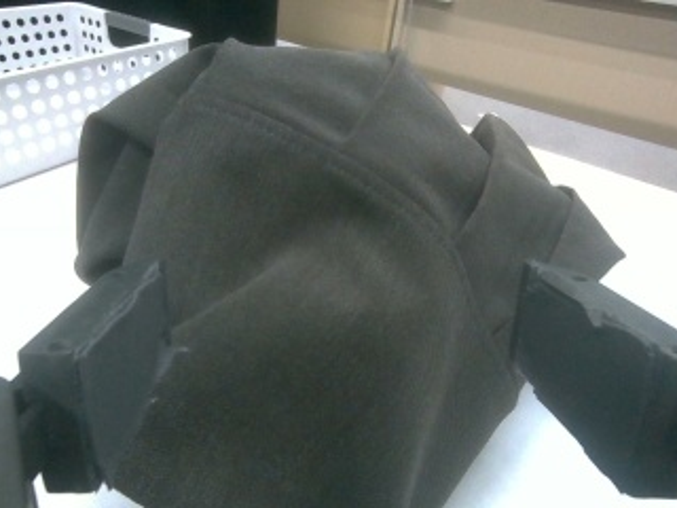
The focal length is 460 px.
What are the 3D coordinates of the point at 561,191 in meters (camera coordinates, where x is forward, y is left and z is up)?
(0.205, -0.095, 0.027)

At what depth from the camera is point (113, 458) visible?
68 millimetres

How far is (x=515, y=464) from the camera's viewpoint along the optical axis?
0.711ft

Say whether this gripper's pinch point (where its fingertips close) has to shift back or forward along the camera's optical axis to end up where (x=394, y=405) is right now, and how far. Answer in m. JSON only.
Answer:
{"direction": "forward", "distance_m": 0.027}

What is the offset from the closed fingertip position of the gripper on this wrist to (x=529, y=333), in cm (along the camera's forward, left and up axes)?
(-1.8, -3.9, -0.9)

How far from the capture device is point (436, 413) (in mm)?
156

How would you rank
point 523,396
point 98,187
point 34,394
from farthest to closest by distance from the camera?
point 523,396
point 98,187
point 34,394

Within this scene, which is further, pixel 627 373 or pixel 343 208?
pixel 343 208

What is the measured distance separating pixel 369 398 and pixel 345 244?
4.8 cm

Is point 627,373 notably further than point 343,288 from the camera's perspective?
No

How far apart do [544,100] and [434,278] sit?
5.454 feet

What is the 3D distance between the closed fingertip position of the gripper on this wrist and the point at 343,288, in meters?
0.029

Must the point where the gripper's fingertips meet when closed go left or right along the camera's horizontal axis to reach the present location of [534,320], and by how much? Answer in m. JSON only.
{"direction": "right", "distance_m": 0.039}

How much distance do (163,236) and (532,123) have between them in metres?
1.752

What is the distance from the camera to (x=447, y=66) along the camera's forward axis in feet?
5.366

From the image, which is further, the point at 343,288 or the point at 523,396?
the point at 523,396

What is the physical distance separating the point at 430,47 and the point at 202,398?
1708mm

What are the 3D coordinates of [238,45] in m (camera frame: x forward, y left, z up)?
(0.164, 0.037, 0.076)

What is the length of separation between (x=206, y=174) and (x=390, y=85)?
0.080 m

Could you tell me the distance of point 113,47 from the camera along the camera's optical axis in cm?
51.6

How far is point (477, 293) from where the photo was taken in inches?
6.78

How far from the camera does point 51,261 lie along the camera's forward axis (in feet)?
0.927

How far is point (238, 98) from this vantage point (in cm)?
15.1

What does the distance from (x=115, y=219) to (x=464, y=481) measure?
0.185 m

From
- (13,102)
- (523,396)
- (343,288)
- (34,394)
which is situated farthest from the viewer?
(13,102)

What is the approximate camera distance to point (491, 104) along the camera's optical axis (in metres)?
1.705

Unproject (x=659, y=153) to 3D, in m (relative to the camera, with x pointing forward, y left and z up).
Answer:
(1.578, -1.031, 0.325)
